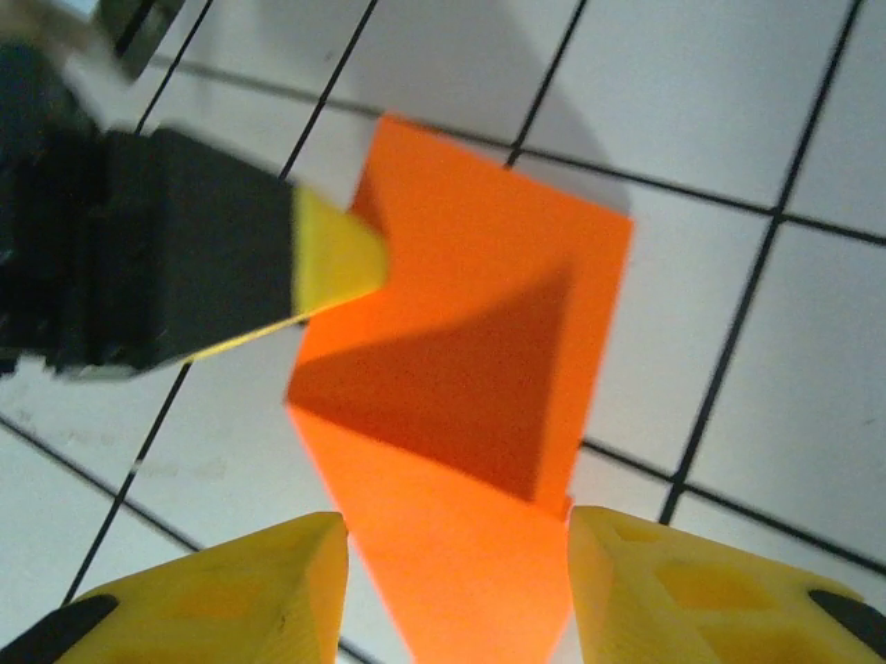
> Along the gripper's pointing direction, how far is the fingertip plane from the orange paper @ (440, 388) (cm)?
around 7.1 cm
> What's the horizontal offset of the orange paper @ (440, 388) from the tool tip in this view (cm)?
0.3 cm to the left
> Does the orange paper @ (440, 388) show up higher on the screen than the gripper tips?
yes
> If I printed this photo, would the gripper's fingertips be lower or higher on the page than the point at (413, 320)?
lower
